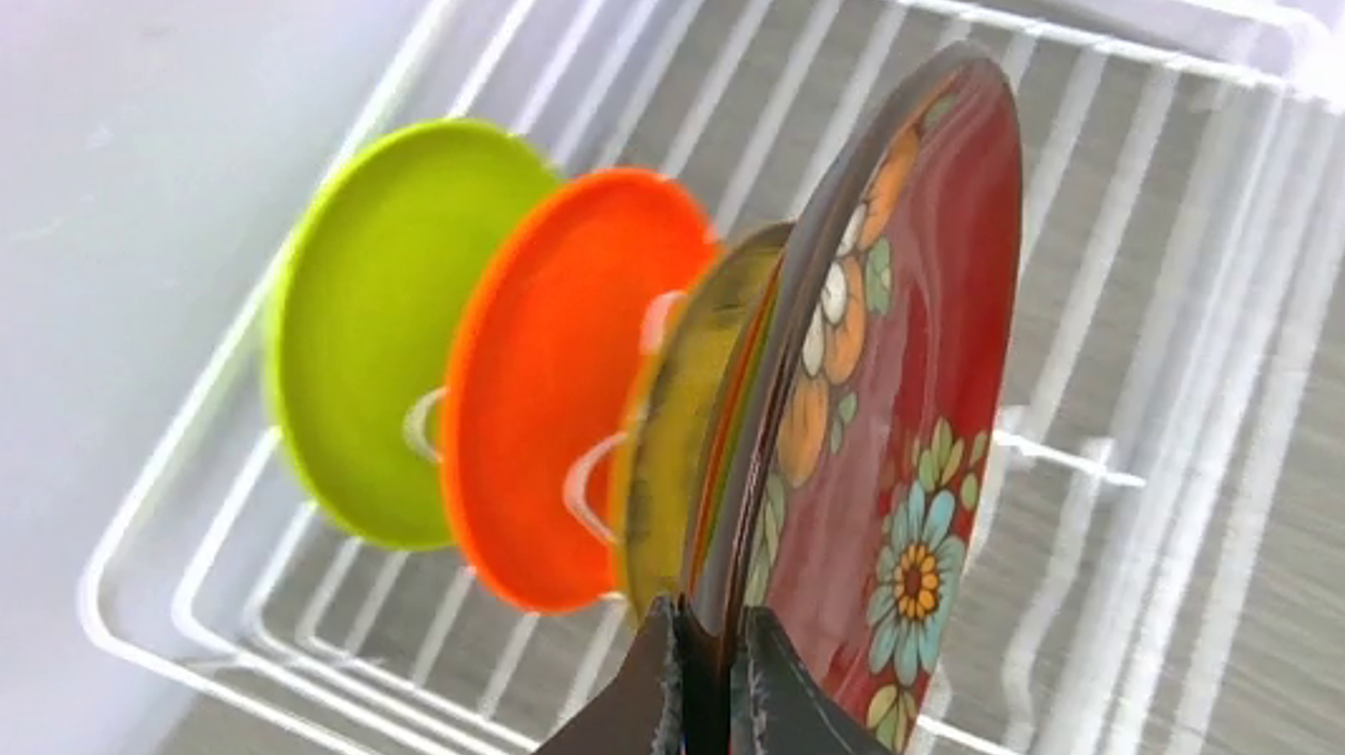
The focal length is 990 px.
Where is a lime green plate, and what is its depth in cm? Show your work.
Location: (399, 237)
Edge pixels: (331, 517), (451, 122)
Size in pixels = √((451 − 331)² + (517 − 122)²) = 413 px
Real size ≈ 13.4 cm
Depth = focal length × real size / size in pixels = 990 × 13.4 / 413 = 32.1 cm
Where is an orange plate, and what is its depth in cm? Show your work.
Location: (555, 338)
Edge pixels: (496, 593), (623, 168)
Size in pixels = √((623 − 496)² + (593 − 168)²) = 444 px
Real size ≈ 13.6 cm
Depth = focal length × real size / size in pixels = 990 × 13.6 / 444 = 30.3 cm
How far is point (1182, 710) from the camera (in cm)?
35.4
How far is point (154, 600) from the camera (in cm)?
38.7
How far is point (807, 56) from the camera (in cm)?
45.0
